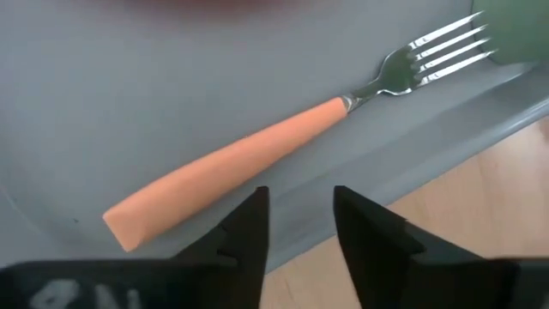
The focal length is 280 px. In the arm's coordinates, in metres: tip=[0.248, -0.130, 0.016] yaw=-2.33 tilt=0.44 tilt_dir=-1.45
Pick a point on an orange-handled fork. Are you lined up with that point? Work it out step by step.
Orange-handled fork: pixel (249, 159)
Spot straight below the gripper: (281, 192)
Gap right in the picture ≈ -0.018 m
Gap up in the picture ≈ 0.016 m
Picture right, in the arm's axes = (cos(yaw), sin(yaw)) = (cos(-2.33), sin(-2.33)) = (-0.688, -0.725)
Picture up, in the arm's axes = (-sin(yaw), cos(yaw)) = (0.725, -0.688)
Move = gap right · picture right + gap up · picture up = -0.018 · (-0.688, -0.725) + 0.016 · (0.725, -0.688) = (0.024, 0.002) m
Target = tip + move = (0.248, -0.130) + (0.024, 0.002) = (0.272, -0.128) m
Distance to move = √(0.024² + 0.002²) = 0.024 m
Lined up (within 0.02 m)? 0.024 ≥ 0.02, so no
